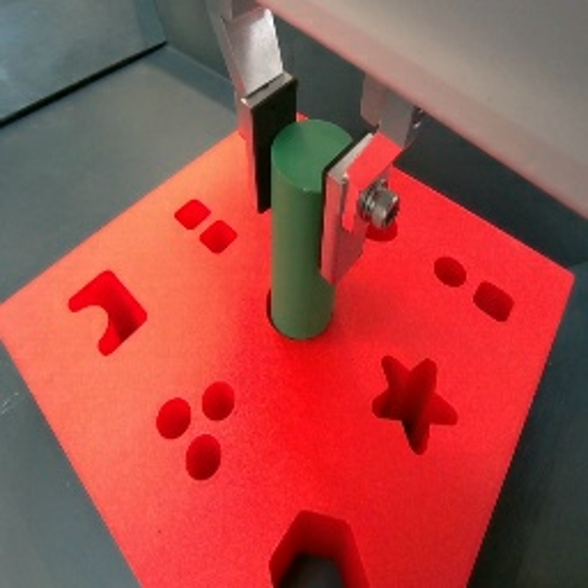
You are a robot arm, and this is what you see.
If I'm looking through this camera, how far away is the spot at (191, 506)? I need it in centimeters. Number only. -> 14.0
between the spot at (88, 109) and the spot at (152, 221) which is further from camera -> spot at (88, 109)
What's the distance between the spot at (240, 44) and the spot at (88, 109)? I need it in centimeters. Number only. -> 35.6
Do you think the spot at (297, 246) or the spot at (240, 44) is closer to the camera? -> spot at (240, 44)
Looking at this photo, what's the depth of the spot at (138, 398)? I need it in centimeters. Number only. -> 16.3
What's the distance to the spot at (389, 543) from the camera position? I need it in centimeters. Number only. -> 13.3
